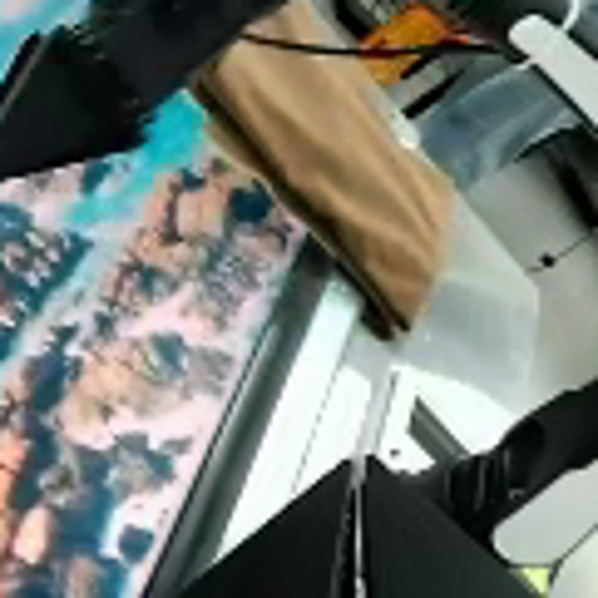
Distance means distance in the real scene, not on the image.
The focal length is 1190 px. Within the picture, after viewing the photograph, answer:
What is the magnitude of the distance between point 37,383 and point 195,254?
0.679ft

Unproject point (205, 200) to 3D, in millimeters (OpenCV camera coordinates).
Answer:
(-72, -76, 915)

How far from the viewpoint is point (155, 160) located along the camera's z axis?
89.0cm

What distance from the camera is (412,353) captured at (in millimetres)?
1051

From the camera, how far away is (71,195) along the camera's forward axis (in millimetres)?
802

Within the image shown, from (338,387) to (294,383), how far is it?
0.190ft

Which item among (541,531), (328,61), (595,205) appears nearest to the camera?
(541,531)

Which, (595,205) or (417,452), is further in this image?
(595,205)

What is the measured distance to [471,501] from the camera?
78.7 cm

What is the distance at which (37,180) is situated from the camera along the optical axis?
30.86 inches

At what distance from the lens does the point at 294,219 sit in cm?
99.5

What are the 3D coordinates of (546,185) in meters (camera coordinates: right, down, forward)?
(0.727, -0.335, 3.474)

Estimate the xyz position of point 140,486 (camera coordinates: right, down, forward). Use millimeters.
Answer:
(-96, 115, 729)

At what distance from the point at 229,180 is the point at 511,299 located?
1.446 ft

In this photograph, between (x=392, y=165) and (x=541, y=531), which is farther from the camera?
(x=392, y=165)

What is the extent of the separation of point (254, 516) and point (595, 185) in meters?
3.12

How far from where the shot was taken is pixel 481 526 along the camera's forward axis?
76.4 cm

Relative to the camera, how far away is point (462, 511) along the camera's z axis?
79.1cm

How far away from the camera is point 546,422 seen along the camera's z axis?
29.98 inches

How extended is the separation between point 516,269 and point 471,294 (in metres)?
0.14

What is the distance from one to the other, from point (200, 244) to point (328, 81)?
21.5cm

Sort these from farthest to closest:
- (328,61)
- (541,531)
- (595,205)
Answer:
(595,205) → (328,61) → (541,531)
